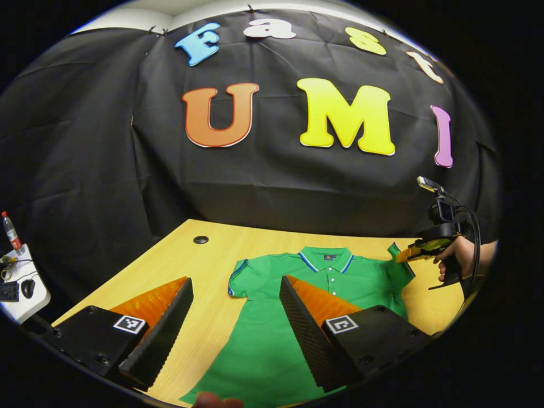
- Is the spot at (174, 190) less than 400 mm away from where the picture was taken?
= nope
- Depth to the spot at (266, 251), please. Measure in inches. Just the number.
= 20.8
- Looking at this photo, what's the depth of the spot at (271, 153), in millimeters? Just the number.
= 594
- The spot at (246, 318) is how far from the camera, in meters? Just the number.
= 0.279
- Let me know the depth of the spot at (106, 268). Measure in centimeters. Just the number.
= 49.3
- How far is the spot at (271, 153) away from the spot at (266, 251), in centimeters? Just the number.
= 36.0
